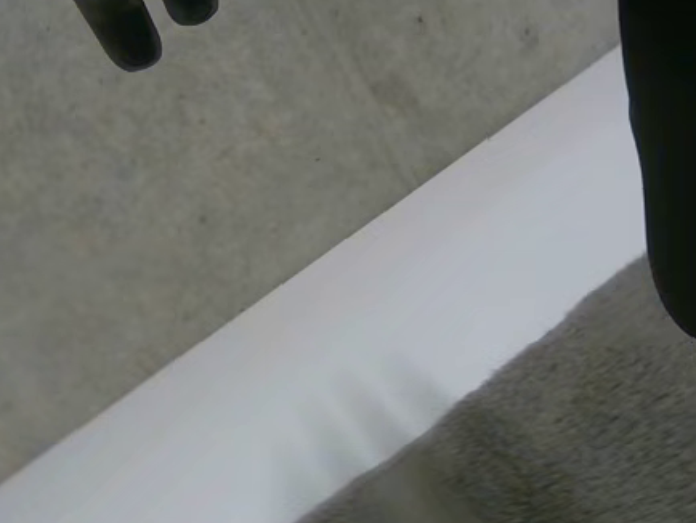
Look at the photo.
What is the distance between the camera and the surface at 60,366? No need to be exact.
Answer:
Roughly 62 cm.
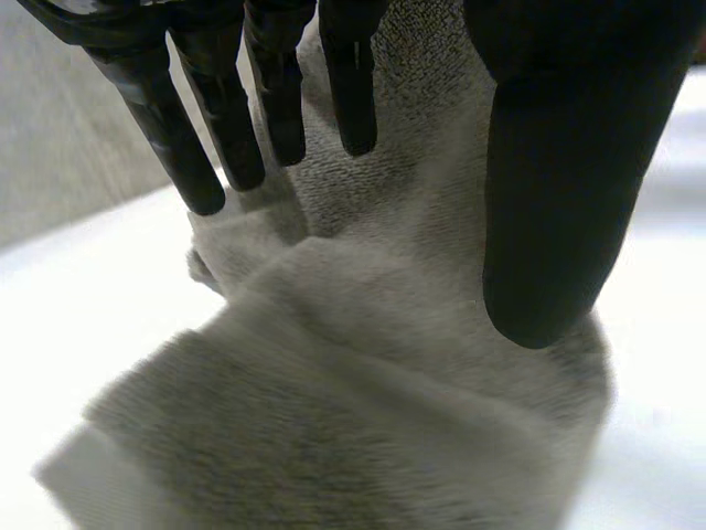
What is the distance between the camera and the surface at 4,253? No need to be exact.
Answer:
Roughly 59 cm.
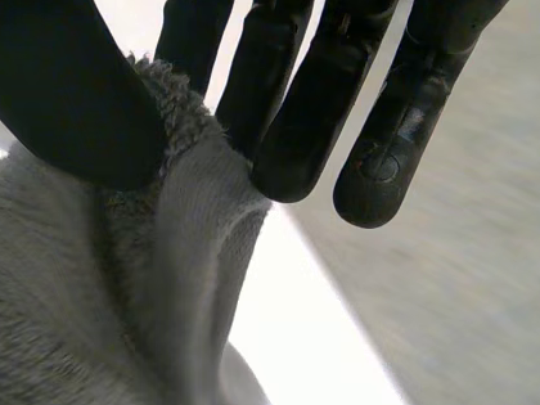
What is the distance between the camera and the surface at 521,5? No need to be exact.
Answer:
Roughly 72 cm.
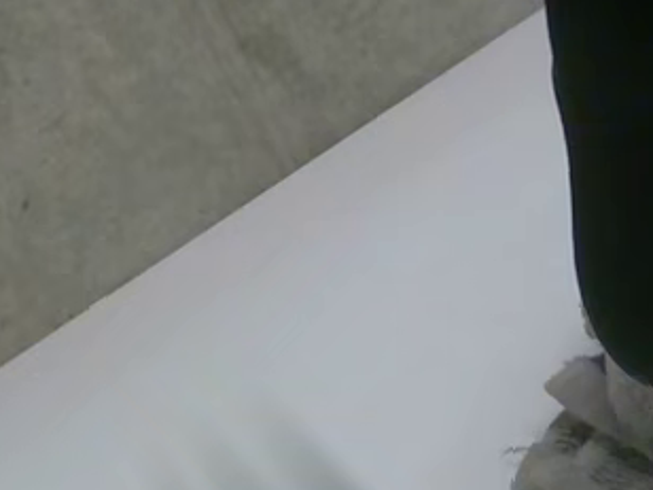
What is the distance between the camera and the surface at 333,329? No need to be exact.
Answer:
Roughly 50 cm.
